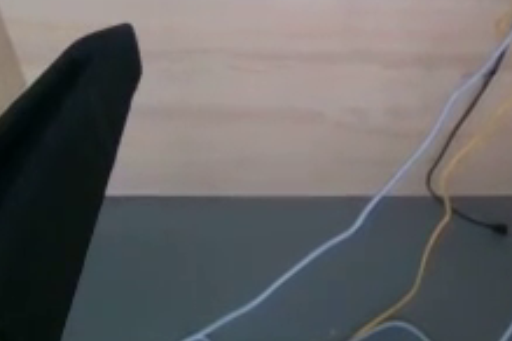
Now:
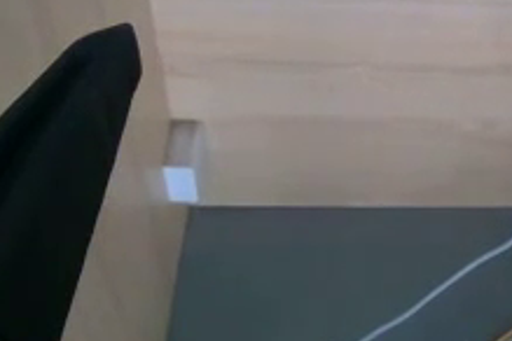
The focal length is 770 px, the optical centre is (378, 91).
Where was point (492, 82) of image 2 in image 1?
[349, 69]
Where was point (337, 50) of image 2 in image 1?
[187, 35]
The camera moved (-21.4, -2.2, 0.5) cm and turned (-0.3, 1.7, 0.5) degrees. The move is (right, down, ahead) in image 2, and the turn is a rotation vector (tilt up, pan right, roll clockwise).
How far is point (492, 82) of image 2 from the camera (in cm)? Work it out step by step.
Match in image 1: (349, 69)
Lens distortion: small
Without the rotation = (349, 69) rotated by (0.3, -1.7, -0.5) degrees = (326, 65)
Parallax in x = 326 - 492 = -166 px
Pixels from centre = 326 - 378 = -52 px
Depth = (focal length * move right - pixels from centre * move ahead) / parallax = (770 * (-21.4) - (-52) * 0.5) / (-166) = (-16478 - (-26)) / (-166) = -16452 / (-166) = 99.1 cm
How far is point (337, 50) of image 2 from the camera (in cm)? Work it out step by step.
Match in image 1: (187, 35)
Lens distortion: small
Without the rotation = (187, 35) rotated by (0.3, -1.7, -0.5) degrees = (162, 32)
Parallax in x = 162 - 337 = -175 px
Pixels from centre = 162 - 378 = -216 px
Depth = (focal length * move right - pixels from centre * move ahead) / parallax = (770 * (-21.4) - (-216) * 0.5) / (-175) = (-16478 - (-108)) / (-175) = -16370 / (-175) = 93.5 cm
